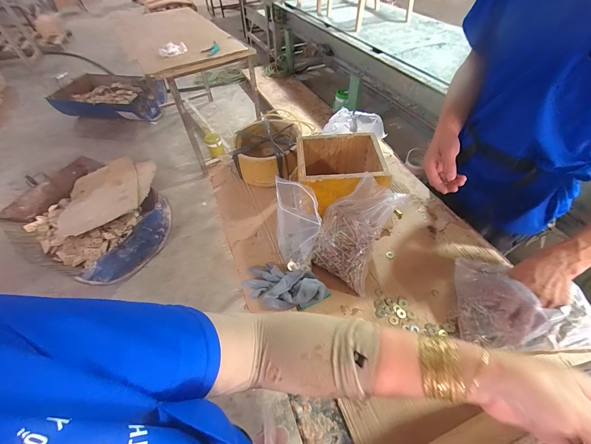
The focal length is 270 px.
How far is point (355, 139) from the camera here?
0.726 metres

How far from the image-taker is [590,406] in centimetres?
19.7

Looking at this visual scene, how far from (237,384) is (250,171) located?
0.650 metres

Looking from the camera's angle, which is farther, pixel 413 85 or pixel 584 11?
pixel 413 85

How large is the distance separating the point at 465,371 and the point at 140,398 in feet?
0.817

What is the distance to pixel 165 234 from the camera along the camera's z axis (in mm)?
1764

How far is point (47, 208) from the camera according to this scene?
197.0cm

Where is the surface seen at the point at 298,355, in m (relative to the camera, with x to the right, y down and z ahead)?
(0.003, 0.127, 0.257)

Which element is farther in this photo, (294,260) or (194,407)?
(294,260)

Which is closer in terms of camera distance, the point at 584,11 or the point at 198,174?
the point at 584,11

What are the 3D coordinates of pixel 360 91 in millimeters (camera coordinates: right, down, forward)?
(570, -1144, 2362)

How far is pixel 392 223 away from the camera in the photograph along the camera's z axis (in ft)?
2.358

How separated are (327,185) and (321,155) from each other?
0.567 feet

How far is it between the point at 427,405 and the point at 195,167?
2298 mm

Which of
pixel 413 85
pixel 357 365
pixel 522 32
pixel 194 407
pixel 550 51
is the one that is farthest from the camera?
pixel 413 85

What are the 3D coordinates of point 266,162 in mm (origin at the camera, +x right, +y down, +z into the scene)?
(-84, -174, 789)

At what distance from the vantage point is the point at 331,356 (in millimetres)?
252

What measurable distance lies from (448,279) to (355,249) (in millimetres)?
236

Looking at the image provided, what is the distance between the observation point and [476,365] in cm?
22.4

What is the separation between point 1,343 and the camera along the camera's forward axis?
14.2cm

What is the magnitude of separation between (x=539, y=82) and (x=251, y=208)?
2.296 ft

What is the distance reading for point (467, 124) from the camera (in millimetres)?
648

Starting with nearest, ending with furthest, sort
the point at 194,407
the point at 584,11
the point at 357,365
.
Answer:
1. the point at 194,407
2. the point at 357,365
3. the point at 584,11
